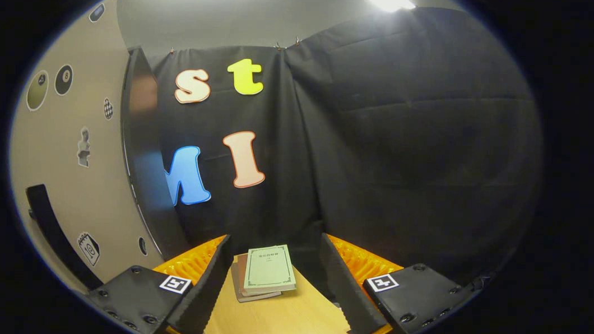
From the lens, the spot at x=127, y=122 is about 23.4 cm away.
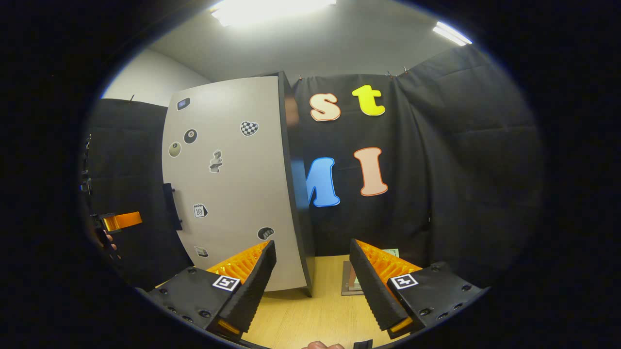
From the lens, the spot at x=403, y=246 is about 78.9 cm away.
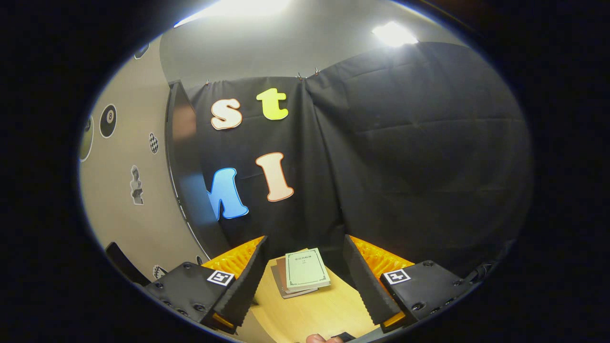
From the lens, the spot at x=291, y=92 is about 98.2 cm away.
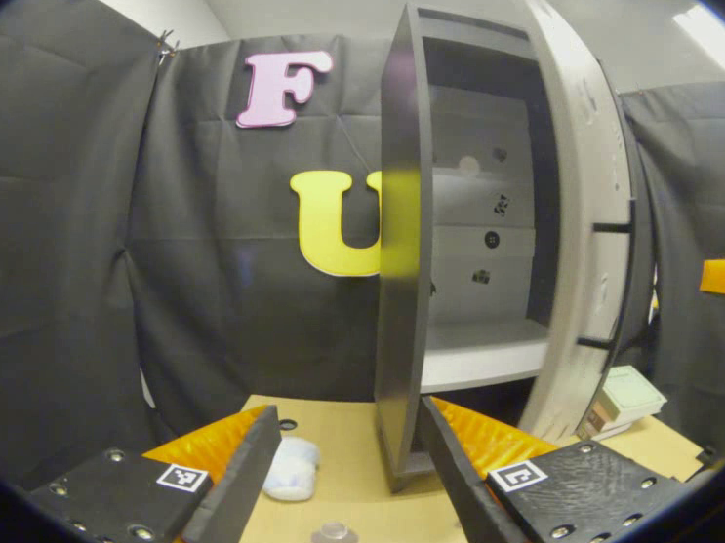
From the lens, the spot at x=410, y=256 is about 41.3 cm away.
